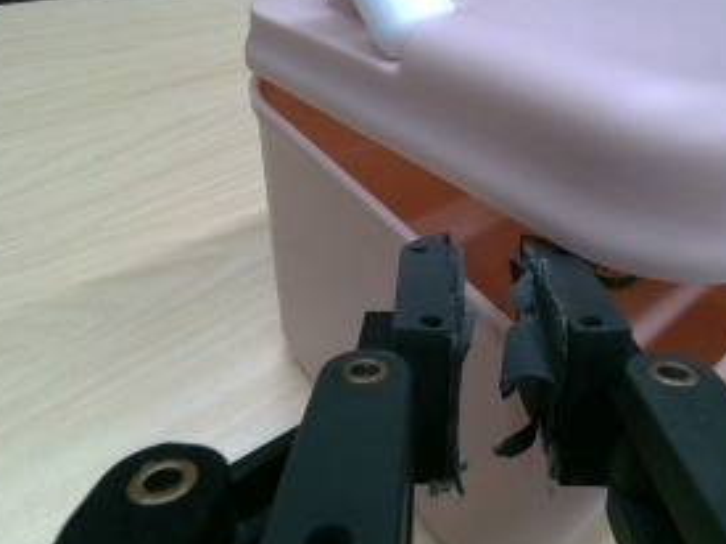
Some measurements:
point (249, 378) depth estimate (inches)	10.0
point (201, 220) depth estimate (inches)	12.7
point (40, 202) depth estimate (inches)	12.9
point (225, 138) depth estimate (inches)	15.0
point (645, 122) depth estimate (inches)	3.1
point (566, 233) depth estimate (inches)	3.6
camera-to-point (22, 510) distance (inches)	8.5
